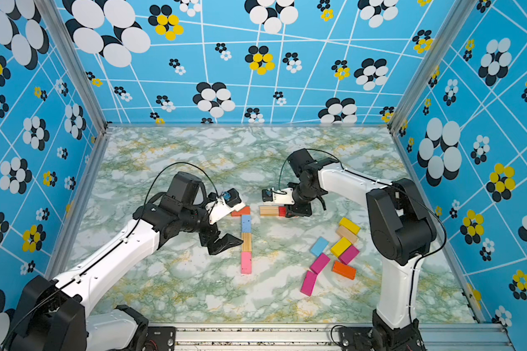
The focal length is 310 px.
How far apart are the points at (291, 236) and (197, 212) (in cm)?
37.7
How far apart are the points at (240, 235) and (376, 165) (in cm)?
56.5
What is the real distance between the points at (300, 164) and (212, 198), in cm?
26.0
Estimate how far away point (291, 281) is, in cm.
85.0
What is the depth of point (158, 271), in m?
0.87
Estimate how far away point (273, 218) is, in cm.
97.4
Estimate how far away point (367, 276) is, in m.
0.86
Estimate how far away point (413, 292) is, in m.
0.60
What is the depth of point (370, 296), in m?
0.82
